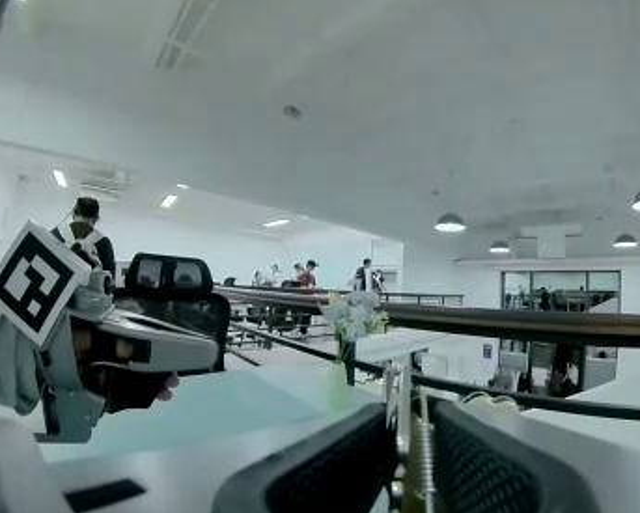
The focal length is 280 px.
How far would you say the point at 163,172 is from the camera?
3.219m

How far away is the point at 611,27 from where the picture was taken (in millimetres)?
1079

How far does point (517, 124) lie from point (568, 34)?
1198 millimetres

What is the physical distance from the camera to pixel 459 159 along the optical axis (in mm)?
3288

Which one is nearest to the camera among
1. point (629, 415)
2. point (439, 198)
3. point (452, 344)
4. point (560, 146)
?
point (629, 415)

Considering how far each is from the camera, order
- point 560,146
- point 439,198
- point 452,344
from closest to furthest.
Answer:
point 560,146 → point 439,198 → point 452,344

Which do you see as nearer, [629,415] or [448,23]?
[629,415]

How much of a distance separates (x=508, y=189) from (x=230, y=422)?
15.201ft

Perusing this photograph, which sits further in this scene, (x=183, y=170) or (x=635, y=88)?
(x=183, y=170)

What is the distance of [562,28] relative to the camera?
1.349 m

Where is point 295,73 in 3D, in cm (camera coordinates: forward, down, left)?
(240.7, -164.8, 31.0)

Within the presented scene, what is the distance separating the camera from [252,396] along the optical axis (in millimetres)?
763

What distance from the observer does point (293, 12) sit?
1882mm

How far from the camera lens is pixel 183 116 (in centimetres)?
270.0

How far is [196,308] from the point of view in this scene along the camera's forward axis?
3.887 feet

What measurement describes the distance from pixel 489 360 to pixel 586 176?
4653 millimetres

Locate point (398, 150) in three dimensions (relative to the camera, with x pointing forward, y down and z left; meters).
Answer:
(3.271, -1.333, -0.909)

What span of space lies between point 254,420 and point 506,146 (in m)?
3.744

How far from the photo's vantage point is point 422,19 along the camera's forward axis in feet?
5.826

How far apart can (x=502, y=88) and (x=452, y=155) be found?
1.182m

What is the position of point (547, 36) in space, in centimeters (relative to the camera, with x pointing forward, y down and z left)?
(147.8, -195.0, -173.4)

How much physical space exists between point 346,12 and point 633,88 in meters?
2.876

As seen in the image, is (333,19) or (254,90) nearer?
(333,19)
